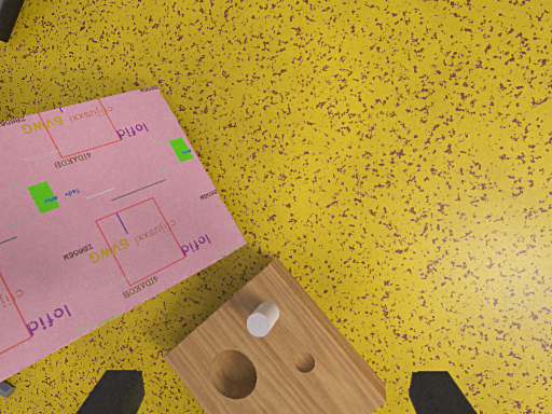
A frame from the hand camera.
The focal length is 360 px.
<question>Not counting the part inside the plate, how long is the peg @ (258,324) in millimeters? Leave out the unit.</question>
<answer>18</answer>
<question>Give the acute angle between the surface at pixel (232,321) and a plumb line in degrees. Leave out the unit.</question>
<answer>90</answer>
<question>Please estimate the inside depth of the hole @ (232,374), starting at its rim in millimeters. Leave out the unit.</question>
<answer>15</answer>
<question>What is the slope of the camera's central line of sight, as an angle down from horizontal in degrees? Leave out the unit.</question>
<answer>75</answer>
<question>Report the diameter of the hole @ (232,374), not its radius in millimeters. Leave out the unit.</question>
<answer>28</answer>
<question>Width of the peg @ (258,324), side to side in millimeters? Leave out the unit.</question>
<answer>12</answer>
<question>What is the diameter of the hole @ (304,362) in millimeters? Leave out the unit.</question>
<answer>12</answer>
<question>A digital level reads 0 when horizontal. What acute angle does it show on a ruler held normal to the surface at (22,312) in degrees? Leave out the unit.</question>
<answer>45</answer>
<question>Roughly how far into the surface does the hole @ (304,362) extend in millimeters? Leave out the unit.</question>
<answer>4</answer>
